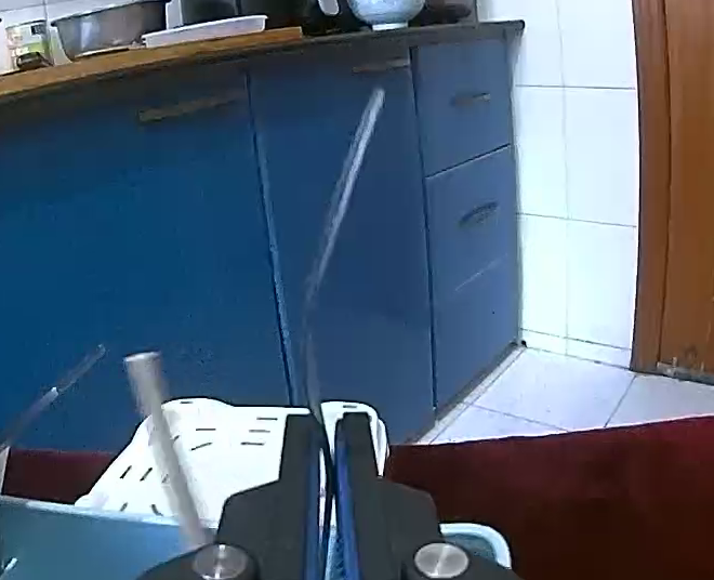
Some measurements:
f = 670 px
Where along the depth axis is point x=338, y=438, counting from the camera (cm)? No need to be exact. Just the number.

11

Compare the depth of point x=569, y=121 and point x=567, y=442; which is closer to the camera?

point x=567, y=442

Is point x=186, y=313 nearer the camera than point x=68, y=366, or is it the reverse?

point x=68, y=366

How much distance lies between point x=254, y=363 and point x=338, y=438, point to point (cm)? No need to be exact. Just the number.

82

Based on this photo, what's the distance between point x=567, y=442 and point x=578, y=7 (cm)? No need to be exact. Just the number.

117

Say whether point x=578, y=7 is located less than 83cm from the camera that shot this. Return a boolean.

False

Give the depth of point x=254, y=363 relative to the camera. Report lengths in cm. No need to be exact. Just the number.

91

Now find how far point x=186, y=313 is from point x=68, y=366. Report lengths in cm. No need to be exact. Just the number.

17

